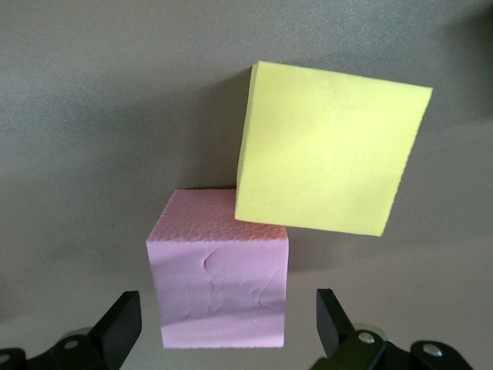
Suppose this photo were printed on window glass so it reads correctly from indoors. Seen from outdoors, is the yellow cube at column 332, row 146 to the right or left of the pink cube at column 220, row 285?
left

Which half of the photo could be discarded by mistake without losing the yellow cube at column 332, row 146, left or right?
left

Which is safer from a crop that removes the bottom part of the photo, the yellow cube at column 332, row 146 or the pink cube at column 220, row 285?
the yellow cube

